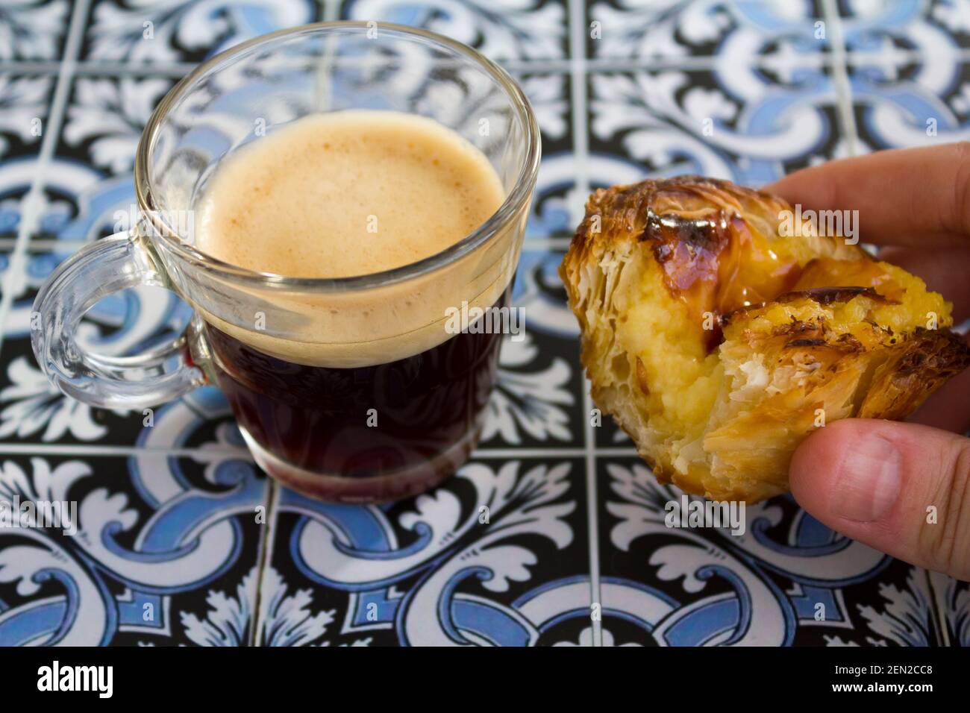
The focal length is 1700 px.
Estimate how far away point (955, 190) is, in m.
0.30
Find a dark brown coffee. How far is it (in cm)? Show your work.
Location: (360, 415)
Opposite edges: (238, 417), (482, 415)
Apparent span = √((482 − 238)² + (417 − 415)²) = 244 px
True span ≈ 4.1 cm
Distance = focal length × true span / apparent span = 1700 × 4.1 / 244 = 28.6 cm
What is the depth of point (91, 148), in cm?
34.8
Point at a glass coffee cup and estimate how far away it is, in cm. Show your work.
Location: (311, 336)
Opposite edges: (242, 429), (420, 30)
Apparent span = √((420 − 242)² + (429 − 30)²) = 437 px
True span ≈ 7.1 cm
Distance = focal length × true span / apparent span = 1700 × 7.1 / 437 = 27.6 cm
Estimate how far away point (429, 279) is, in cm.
25.1
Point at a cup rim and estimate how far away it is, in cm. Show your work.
Location: (361, 280)
Opposite edges: (136, 186), (539, 154)
Apparent span = √((539 − 136)² + (186 − 154)²) = 404 px
True span ≈ 6.1 cm
Distance = focal length × true span / apparent span = 1700 × 6.1 / 404 = 25.7 cm
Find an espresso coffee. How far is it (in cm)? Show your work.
Location: (358, 361)
Opposite edges: (349, 113), (364, 500)
Apparent span = √((364 − 349)² + (500 − 113)²) = 387 px
True span ≈ 6.3 cm
Distance = focal length × true span / apparent span = 1700 × 6.3 / 387 = 27.7 cm
